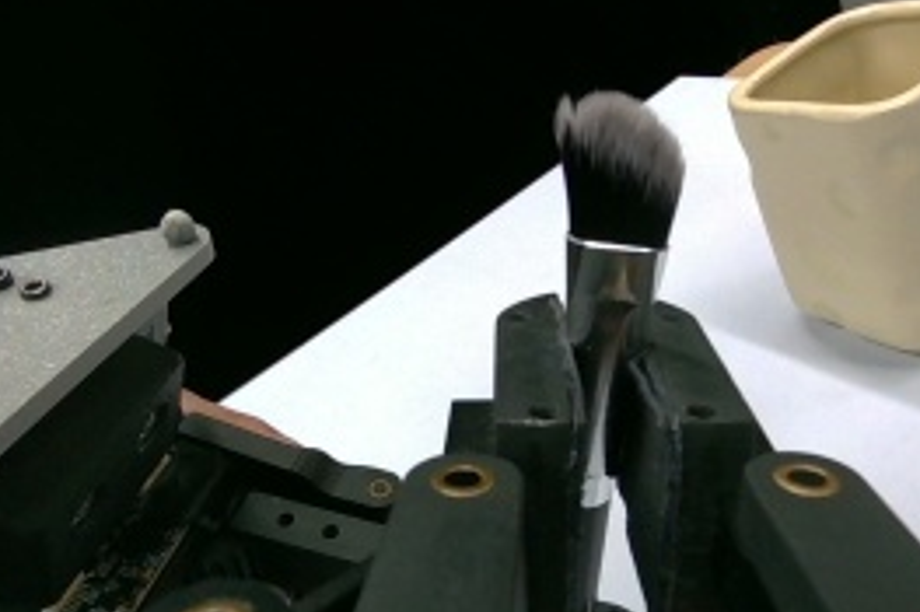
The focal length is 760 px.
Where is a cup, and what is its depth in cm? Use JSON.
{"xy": [886, 113], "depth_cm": 22.8}
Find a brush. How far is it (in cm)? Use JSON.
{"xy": [617, 145], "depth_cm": 8.4}
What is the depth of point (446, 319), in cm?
47.4
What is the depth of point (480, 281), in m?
0.497
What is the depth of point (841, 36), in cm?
30.0
